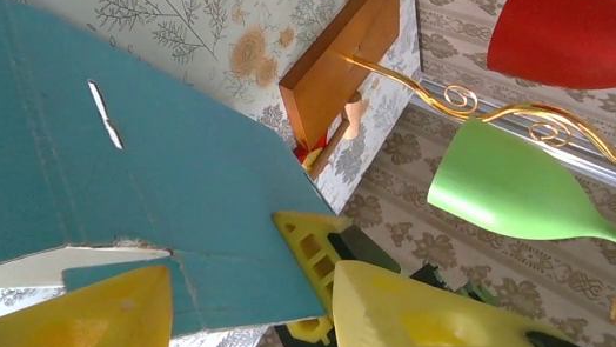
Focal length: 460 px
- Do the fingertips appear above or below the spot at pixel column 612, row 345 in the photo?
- Above
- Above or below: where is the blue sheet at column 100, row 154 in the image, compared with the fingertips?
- Above
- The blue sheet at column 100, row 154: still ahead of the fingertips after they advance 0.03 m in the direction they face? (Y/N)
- Y
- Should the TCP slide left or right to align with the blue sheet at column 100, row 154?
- Left
